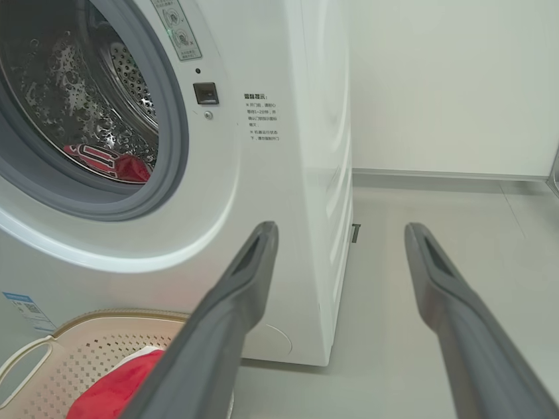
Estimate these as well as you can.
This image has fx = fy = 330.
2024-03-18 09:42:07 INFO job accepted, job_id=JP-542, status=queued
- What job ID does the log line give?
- The log line gives the job ID as JP-542.
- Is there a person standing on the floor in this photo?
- No, nobody is visible.
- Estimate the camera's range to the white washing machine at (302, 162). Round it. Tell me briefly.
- Roughly 13 inches.
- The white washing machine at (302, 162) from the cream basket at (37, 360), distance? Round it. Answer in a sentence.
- The distance is about 20 inches.
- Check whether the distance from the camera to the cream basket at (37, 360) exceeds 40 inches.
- nope
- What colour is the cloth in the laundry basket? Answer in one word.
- Red
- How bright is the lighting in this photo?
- The scene is brightly and fairly evenly lit.
